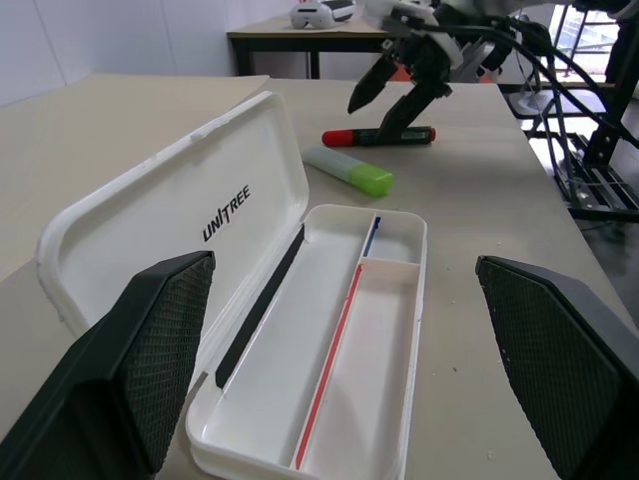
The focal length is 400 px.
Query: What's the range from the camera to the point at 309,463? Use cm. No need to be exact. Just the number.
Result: 15
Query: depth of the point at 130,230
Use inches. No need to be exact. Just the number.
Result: 5
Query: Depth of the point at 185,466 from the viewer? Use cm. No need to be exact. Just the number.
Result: 15
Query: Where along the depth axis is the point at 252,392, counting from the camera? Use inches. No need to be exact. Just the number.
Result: 7
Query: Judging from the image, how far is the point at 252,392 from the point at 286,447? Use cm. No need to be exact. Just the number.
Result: 3
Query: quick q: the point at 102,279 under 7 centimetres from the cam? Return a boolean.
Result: false
